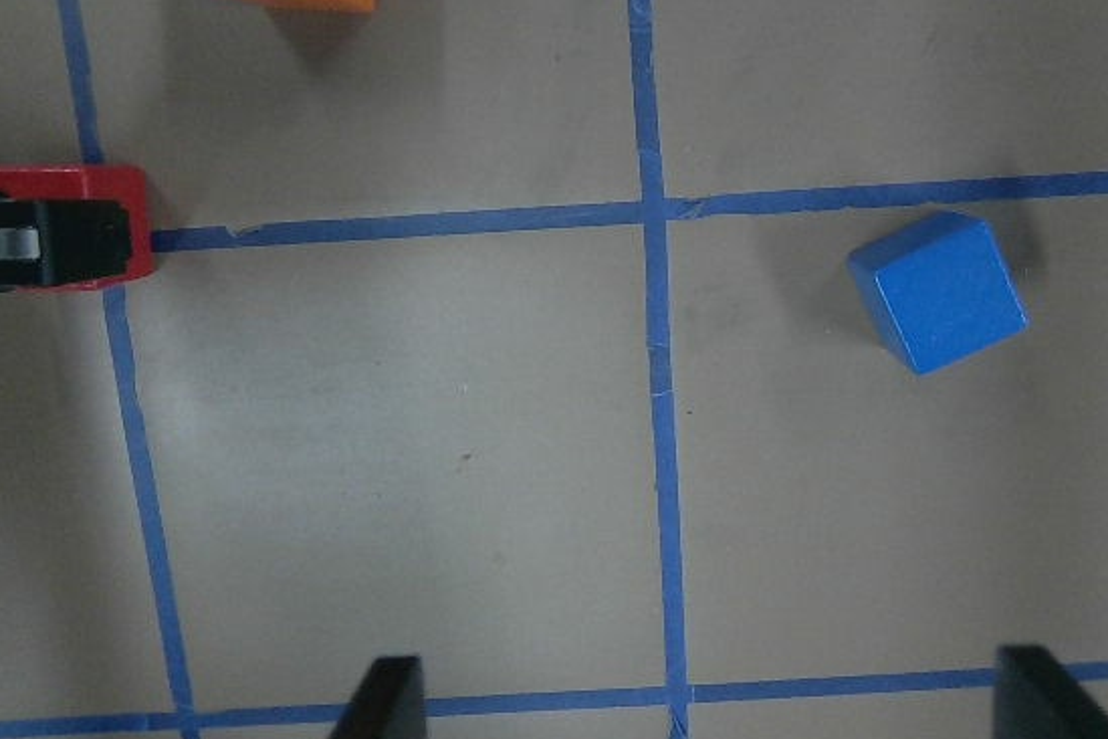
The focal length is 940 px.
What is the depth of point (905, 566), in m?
0.453
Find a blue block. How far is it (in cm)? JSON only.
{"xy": [941, 301], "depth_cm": 37.1}
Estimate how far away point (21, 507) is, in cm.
44.3
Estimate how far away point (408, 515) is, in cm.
44.6
